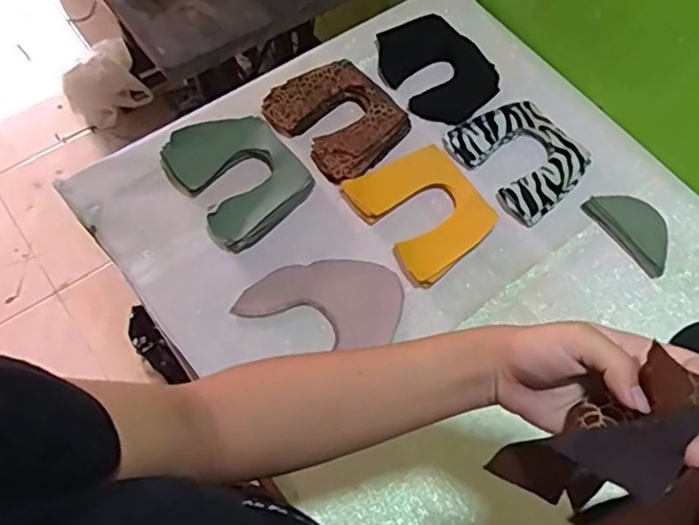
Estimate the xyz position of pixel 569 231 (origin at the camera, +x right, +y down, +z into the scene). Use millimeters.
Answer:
(262, -37, 713)

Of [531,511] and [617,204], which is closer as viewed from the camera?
[531,511]

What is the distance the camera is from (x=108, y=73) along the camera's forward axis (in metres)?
1.69

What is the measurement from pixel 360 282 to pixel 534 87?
1.199ft

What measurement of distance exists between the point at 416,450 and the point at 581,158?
40.5 cm

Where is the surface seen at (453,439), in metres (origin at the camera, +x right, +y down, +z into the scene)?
(0.102, 0.173, 0.592)

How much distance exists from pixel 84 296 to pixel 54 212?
26.5cm

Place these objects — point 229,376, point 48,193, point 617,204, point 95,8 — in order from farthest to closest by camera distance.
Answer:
point 95,8, point 48,193, point 617,204, point 229,376

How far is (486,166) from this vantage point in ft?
2.50

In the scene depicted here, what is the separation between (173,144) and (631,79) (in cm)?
55.8

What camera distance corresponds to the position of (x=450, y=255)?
68.3cm

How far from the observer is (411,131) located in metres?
0.79

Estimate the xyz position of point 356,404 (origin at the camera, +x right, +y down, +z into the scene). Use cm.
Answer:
(0.5, 8.7, 37.7)

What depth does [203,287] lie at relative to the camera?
704 millimetres

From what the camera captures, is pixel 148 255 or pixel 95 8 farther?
pixel 95 8

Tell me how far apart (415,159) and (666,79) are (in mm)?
310

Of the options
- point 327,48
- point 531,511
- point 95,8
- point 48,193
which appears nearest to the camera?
point 531,511

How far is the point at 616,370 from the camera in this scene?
0.31 metres

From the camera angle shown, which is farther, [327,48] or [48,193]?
[48,193]

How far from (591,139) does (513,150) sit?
4.37 inches

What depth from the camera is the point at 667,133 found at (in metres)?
0.74

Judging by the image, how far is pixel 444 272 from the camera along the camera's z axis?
0.68 meters

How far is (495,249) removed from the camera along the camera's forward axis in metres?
0.72
